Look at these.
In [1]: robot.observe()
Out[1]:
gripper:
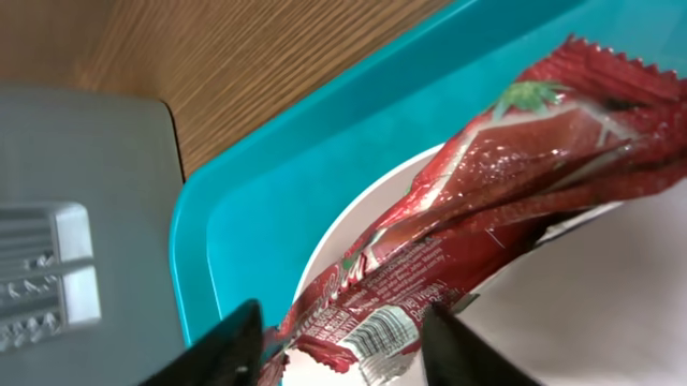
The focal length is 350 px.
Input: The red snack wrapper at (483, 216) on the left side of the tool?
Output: No.
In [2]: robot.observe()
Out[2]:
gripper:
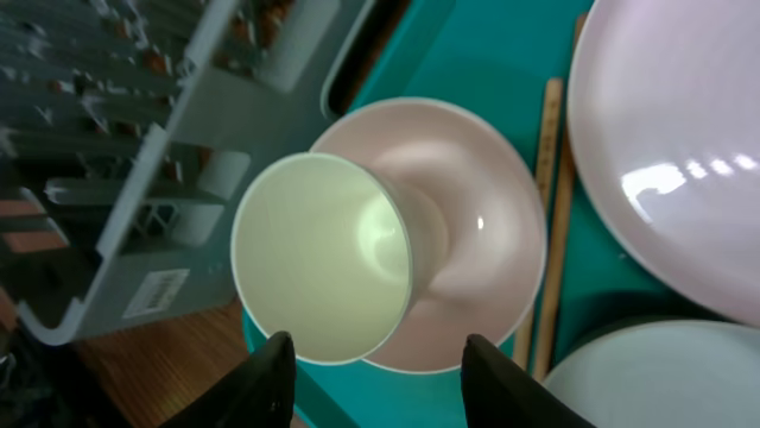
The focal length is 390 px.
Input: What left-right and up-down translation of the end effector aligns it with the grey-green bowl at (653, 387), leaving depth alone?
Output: 4.7 inches to the right, 2.6 inches down.
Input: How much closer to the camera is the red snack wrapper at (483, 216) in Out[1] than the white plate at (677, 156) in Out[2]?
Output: 3.5 inches.
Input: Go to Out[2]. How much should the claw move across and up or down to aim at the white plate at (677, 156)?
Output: 5.0 inches to the right, 1.0 inches up.
